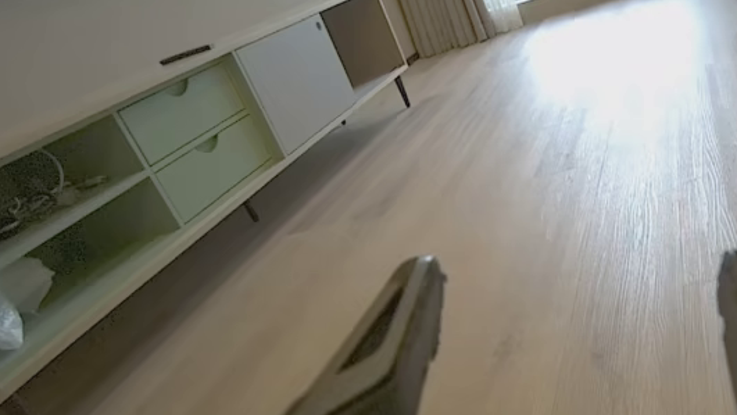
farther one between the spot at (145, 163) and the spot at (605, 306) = The spot at (145, 163)
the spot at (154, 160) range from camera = 1.7 meters
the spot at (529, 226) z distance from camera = 1.4 meters
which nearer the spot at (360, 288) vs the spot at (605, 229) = The spot at (605, 229)
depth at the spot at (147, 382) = 1.5 meters
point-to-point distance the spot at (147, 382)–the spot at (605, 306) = 0.9 meters
